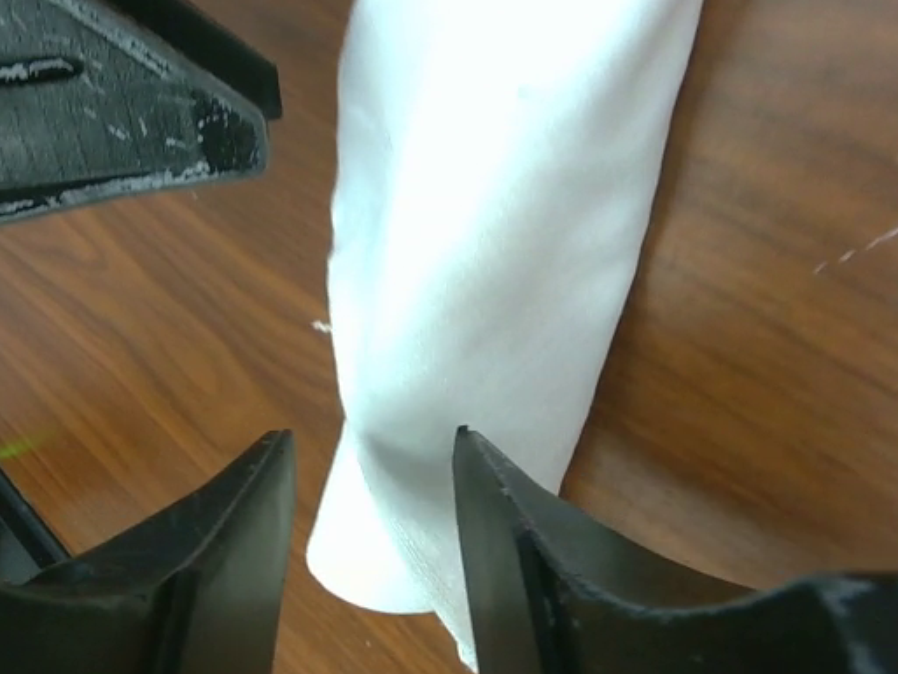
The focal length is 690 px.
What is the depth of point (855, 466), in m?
0.147
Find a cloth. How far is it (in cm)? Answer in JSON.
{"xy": [513, 60], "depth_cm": 13.4}
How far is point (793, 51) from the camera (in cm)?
13.7
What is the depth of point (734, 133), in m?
0.146
